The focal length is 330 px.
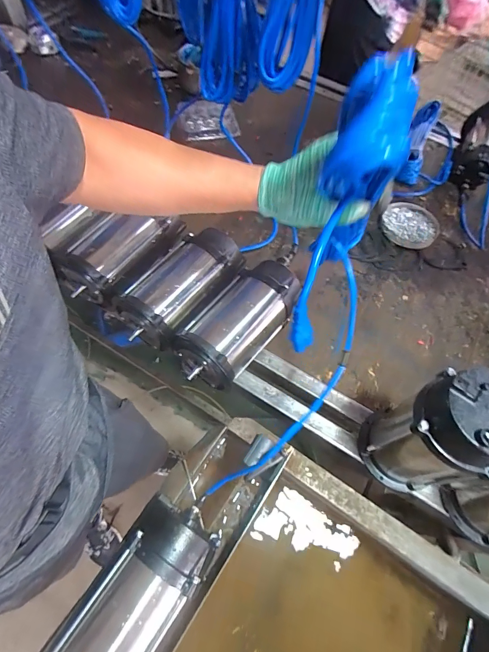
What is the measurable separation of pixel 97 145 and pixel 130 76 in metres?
1.032

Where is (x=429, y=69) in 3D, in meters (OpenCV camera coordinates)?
(1.041, -1.431, 1.958)

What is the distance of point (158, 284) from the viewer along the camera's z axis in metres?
0.604

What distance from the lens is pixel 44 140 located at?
0.309 m

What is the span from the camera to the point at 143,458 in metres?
0.621

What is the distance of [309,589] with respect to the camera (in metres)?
0.637

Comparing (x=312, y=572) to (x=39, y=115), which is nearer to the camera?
(x=39, y=115)

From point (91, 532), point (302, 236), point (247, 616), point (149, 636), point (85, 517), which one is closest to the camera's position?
point (149, 636)

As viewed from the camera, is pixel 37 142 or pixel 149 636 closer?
pixel 37 142

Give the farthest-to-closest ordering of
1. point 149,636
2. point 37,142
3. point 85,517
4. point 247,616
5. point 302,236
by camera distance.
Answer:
point 302,236
point 247,616
point 85,517
point 149,636
point 37,142

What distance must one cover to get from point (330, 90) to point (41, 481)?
1.341m

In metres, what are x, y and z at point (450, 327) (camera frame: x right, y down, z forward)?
(0.454, 0.006, 0.734)

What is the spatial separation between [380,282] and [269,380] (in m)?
0.363

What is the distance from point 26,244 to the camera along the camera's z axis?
0.283 meters

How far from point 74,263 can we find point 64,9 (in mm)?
1438

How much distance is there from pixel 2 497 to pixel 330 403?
521mm

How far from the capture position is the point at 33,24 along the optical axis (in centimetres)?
108.2

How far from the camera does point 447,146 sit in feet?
3.378

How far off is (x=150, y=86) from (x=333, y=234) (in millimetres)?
1051

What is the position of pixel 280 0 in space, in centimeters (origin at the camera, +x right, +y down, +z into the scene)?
(5.2, -46.9, 50.8)

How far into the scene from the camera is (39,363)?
0.300 m

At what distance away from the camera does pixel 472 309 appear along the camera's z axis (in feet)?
2.489
